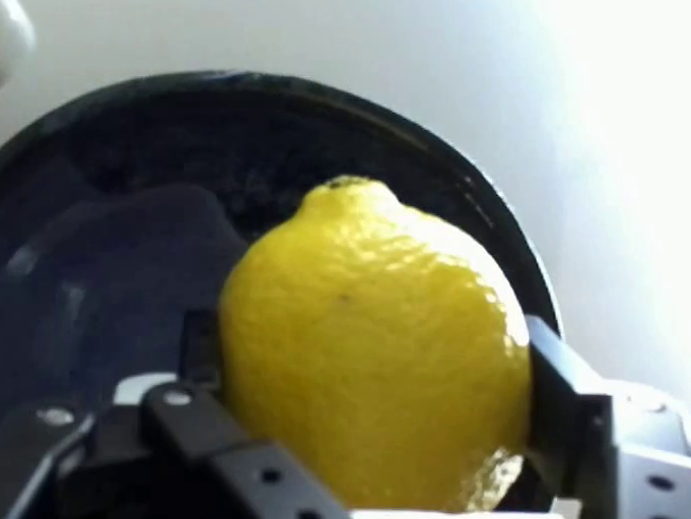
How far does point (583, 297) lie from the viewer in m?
0.322

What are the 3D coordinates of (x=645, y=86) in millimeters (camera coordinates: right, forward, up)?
(113, 306, 66)

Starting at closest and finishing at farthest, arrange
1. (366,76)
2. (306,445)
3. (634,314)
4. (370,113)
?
(306,445), (370,113), (366,76), (634,314)

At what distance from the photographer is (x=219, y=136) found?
0.664 ft

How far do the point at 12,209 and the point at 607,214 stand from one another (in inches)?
9.26

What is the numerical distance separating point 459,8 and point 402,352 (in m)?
0.189

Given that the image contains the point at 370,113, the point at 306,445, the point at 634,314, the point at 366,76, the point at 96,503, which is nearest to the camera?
the point at 96,503

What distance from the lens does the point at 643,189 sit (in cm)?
32.1

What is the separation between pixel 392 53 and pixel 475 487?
18.2 centimetres

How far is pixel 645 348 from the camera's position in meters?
0.338

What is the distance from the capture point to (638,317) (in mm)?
334

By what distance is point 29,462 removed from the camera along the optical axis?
0.097 meters

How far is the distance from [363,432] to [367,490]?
0.010m

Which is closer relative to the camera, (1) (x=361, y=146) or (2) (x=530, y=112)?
(1) (x=361, y=146)

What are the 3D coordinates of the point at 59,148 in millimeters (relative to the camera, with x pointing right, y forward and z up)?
(-72, 181, 28)

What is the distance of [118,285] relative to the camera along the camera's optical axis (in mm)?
204

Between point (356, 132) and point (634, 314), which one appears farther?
point (634, 314)

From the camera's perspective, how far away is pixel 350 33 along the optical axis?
27.4 cm

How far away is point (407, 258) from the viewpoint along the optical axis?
0.146 m

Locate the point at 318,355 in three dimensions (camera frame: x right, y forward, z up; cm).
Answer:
(-0.5, 13.6, -1.8)

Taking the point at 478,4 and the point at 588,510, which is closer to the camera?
the point at 588,510

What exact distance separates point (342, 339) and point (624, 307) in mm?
225

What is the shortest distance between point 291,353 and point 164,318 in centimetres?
8.5
